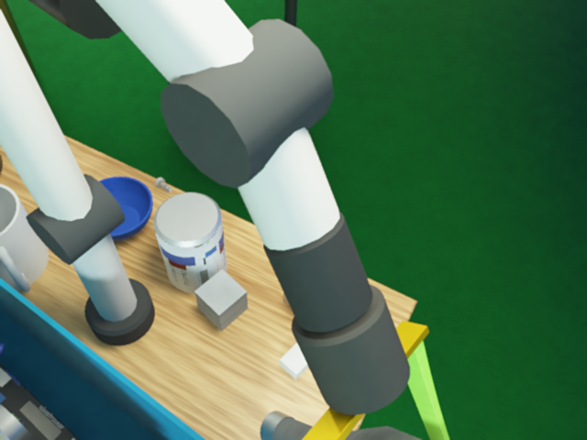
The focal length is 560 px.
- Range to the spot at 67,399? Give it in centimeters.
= 59.1
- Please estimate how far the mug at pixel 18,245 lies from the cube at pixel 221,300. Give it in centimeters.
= 23.5
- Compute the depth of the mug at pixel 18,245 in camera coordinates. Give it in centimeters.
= 62.4
